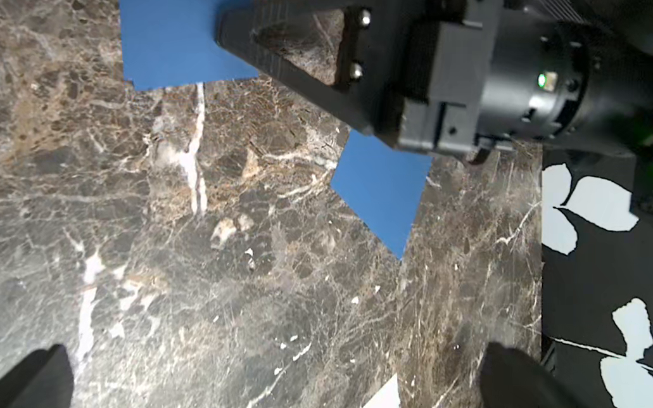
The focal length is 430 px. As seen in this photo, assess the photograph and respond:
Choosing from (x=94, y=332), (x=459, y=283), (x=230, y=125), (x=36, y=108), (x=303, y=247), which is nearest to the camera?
(x=36, y=108)

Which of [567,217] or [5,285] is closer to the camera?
[5,285]

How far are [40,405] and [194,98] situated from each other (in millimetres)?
137

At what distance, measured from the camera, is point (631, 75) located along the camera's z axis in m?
0.177

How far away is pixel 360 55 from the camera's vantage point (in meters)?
0.166

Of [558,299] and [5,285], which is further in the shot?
[558,299]

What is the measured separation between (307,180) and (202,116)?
86 mm

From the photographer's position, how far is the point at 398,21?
0.162m

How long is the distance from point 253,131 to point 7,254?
0.123 meters

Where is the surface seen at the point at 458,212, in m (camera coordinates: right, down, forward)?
(0.131, 0.004, 0.461)

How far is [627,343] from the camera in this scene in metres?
0.770

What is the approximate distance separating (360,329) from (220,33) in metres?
0.235

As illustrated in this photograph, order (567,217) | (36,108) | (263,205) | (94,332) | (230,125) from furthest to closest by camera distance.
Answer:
(567,217), (263,205), (230,125), (94,332), (36,108)

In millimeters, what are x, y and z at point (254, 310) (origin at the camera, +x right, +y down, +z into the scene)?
(-42, 53, 246)

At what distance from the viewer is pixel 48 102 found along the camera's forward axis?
5.69 inches

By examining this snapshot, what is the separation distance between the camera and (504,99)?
0.572 feet

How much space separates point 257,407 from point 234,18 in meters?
0.200

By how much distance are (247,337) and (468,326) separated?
0.329m

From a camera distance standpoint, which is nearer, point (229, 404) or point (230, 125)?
point (230, 125)

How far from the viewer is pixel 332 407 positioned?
31.9 cm

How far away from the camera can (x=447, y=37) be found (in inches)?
5.90

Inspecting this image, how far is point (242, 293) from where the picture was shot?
23.7cm

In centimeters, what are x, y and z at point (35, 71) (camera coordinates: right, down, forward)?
(-10.6, -4.5, 13.9)
